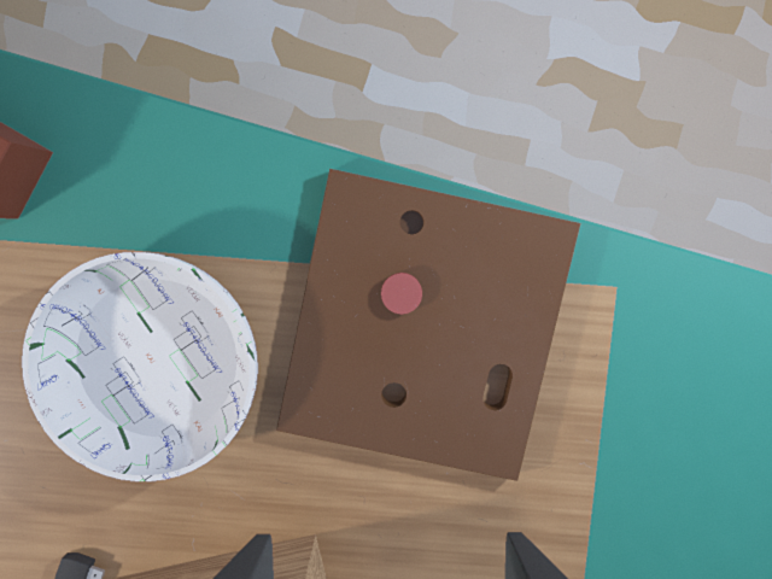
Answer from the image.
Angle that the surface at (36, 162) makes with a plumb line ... 0 degrees
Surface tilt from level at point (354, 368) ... 0 degrees
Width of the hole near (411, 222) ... 14 mm
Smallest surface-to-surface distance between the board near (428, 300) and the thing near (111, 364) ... 19 mm
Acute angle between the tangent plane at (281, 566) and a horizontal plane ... 90 degrees
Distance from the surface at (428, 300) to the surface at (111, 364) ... 200 mm
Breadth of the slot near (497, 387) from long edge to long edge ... 15 mm
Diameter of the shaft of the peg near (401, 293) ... 24 mm
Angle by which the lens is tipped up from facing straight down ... 5 degrees
